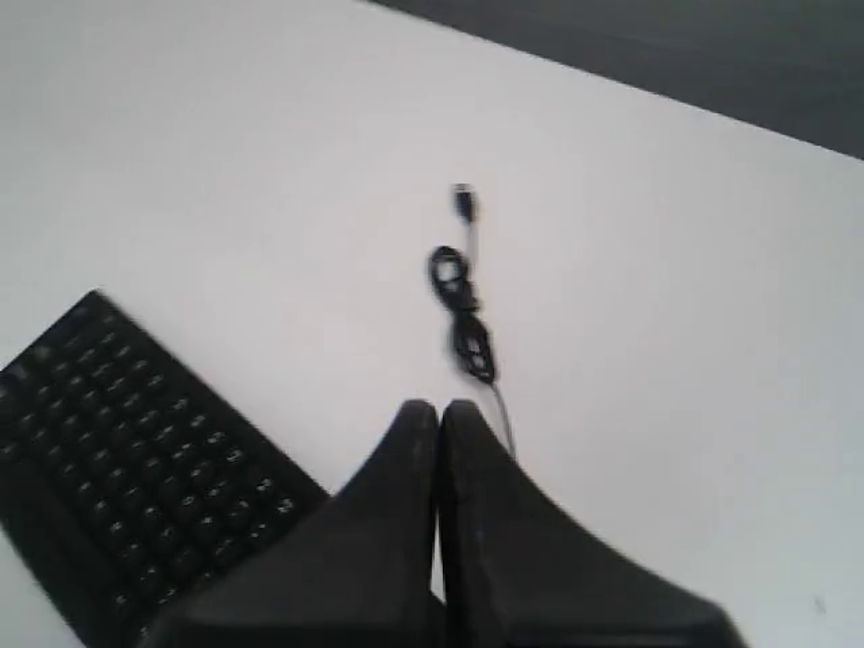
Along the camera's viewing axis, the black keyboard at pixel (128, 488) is sixteen inches out.
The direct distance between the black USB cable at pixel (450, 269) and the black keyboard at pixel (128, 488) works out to ten inches.
